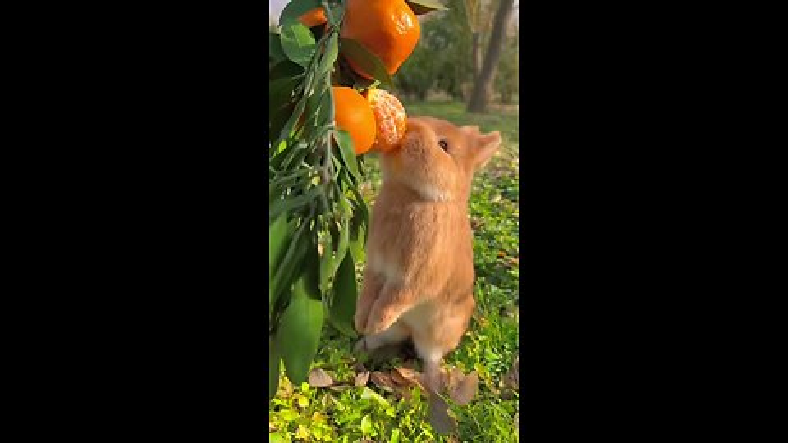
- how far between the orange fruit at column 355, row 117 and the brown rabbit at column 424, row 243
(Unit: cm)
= 13.5
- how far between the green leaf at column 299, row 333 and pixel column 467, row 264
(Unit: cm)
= 18.0
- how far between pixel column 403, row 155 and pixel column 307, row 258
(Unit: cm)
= 13.4
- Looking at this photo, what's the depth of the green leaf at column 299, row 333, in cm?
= 105.1
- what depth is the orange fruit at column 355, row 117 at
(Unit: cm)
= 106.3
